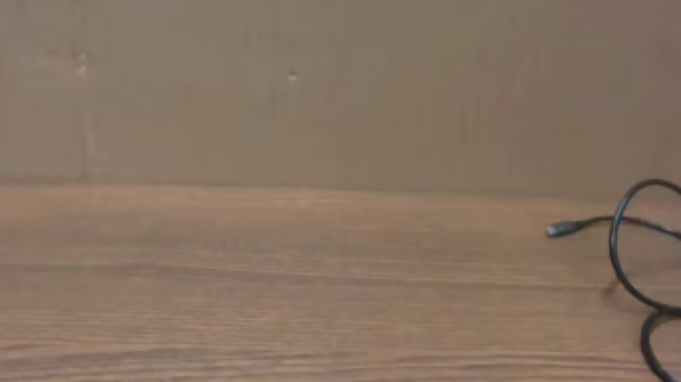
true distance the point at column 331, row 94 to the point at column 237, row 287 = 22.5 cm
distance camera to the point at column 237, row 287 = 46.9 cm
distance between the point at column 313, row 24 and the point at column 214, row 365 = 32.8 cm
the point at column 331, row 94 depth (from camera) = 61.1 cm
